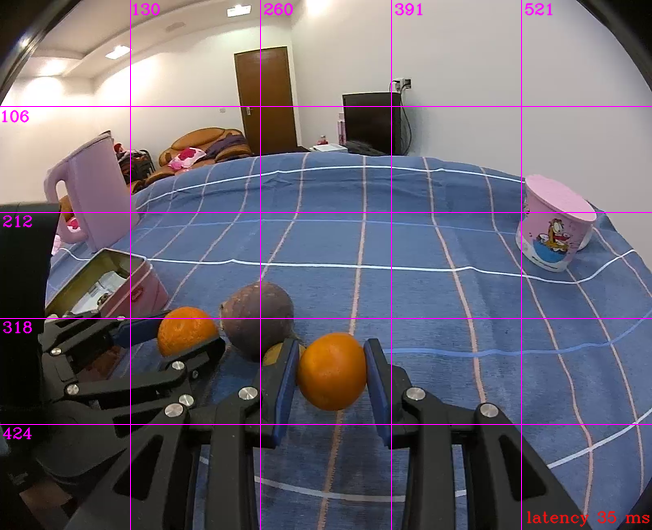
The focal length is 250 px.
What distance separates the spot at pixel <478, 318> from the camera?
16.4 cm
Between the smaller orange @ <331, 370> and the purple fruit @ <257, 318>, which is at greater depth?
the purple fruit
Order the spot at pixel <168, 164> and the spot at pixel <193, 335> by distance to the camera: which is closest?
the spot at pixel <193, 335>
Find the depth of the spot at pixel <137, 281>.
17.6 cm
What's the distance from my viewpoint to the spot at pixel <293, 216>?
31.5 cm
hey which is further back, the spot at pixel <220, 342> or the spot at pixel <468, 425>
the spot at pixel <220, 342>
